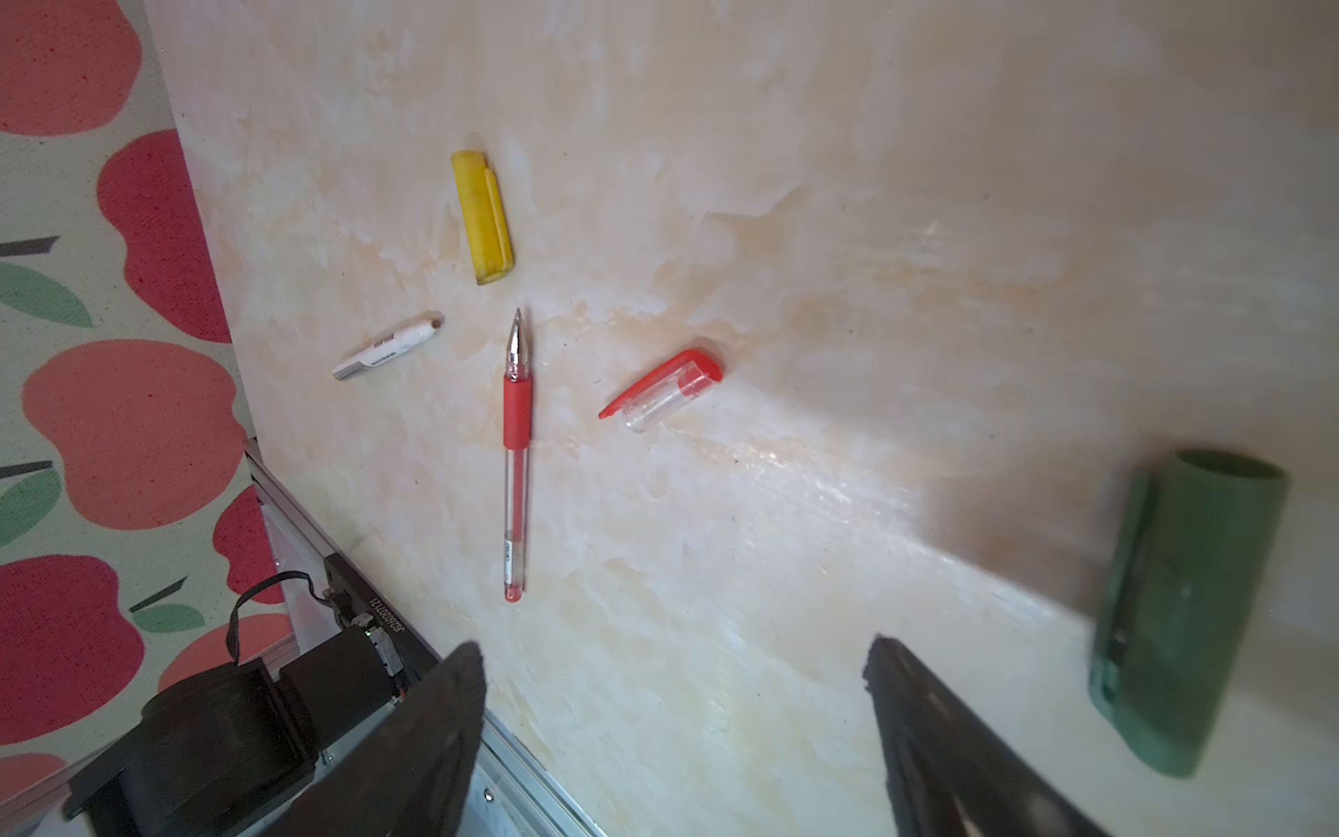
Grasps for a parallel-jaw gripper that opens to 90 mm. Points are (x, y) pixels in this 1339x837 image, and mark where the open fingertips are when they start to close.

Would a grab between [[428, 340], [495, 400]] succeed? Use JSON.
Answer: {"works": false, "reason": "misses"}

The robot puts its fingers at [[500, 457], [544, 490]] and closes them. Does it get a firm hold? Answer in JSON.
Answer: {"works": true}

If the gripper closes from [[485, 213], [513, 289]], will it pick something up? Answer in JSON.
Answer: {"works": false, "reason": "finger_hits_object"}

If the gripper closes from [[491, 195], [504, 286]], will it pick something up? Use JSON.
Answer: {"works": false, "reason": "finger_hits_object"}

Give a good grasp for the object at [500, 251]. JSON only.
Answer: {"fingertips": [[471, 123], [506, 308]]}

